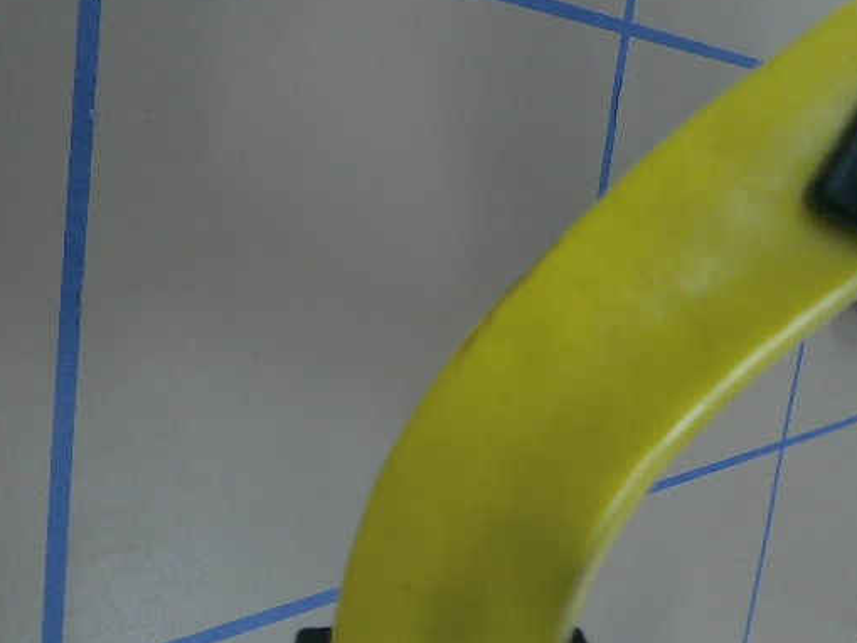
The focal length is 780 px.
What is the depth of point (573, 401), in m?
0.099
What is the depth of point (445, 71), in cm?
48.9
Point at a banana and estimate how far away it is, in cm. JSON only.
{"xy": [539, 438], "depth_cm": 10.0}
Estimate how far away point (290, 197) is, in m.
0.438
